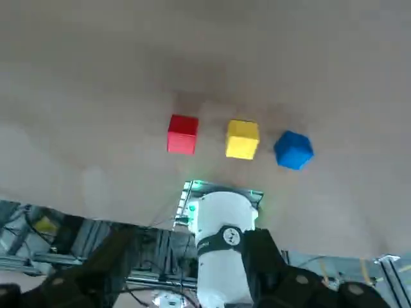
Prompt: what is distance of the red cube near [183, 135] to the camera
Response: Estimated at 0.413 m.

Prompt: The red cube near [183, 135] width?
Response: Close to 0.049 m.

